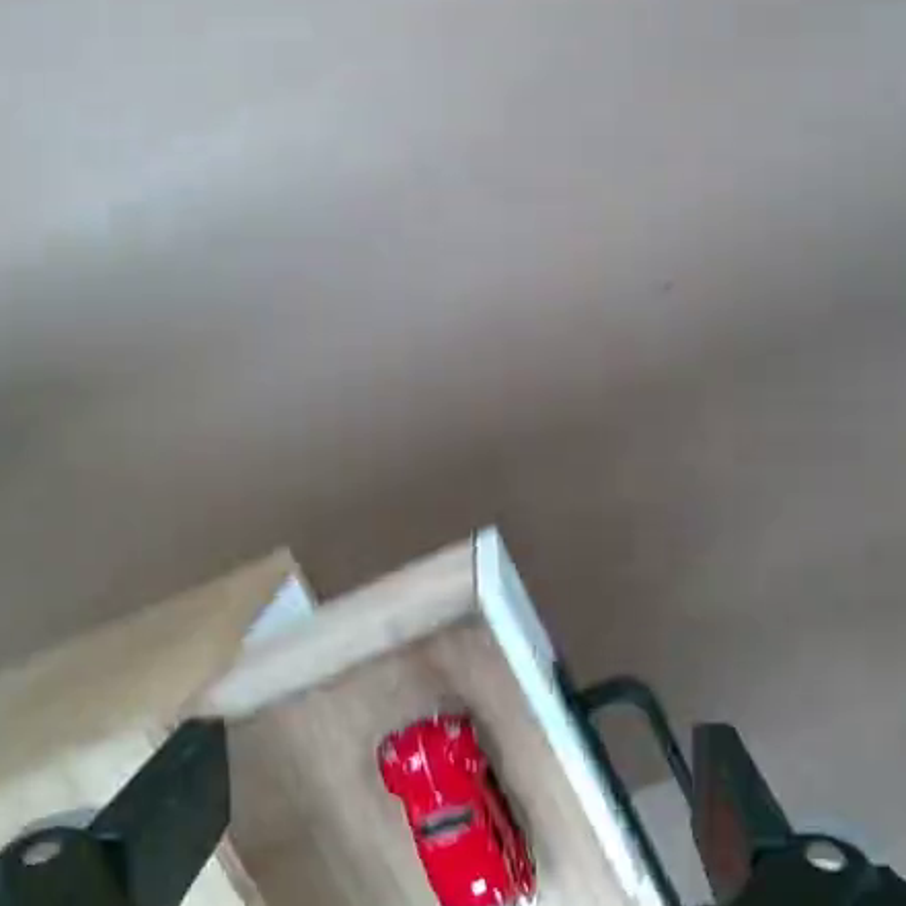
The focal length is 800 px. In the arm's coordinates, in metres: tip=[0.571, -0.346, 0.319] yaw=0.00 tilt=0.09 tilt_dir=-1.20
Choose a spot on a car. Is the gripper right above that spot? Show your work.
Car: pixel (461, 818)
Spot straight below the gripper: (484, 449)
Error right in the picture ~ -0.010 m
Error up in the picture ~ -0.143 m
Picture right, in the arm's axes = (cos(yaw), sin(yaw)) = (cos(0.00), sin(0.00)) = (1.000, 0.000)
Picture up, in the arm's axes = (-sin(yaw), cos(yaw)) = (0.000, 1.000)
Move = error right * picture right + error up * picture up = -0.010 * (1.000, 0.000) + (-0.143) * (0.000, 1.000) = (-0.010, -0.143) m
Target = tip + move = (0.571, -0.346) + (-0.010, -0.143) = (0.561, -0.489) m
Length of the move = sqrt((-0.010)**2 + (-0.143)**2) = 0.143 m
Lined up (within 0.02 m)? 0.143 >= 0.02, so no
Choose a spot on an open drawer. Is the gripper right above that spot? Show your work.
Open drawer: pixel (350, 794)
Spot straight below the gripper: (484, 449)
Error right in the picture ~ -0.065 m
Error up in the picture ~ -0.147 m
Picture right, in the arm's axes = (cos(yaw), sin(yaw)) = (cos(0.00), sin(0.00)) = (1.000, 0.000)
Picture up, in the arm's axes = (-sin(yaw), cos(yaw)) = (0.000, 1.000)
Move = error right * picture right + error up * picture up = -0.065 * (1.000, 0.000) + (-0.147) * (0.000, 1.000) = (-0.065, -0.147) m
Target = tip + move = (0.571, -0.346) + (-0.065, -0.147) = (0.506, -0.493) m
Length of the move = sqrt((-0.065)**2 + (-0.147)**2) = 0.161 m
Lined up (within 0.02 m)? 0.161 >= 0.02, so no
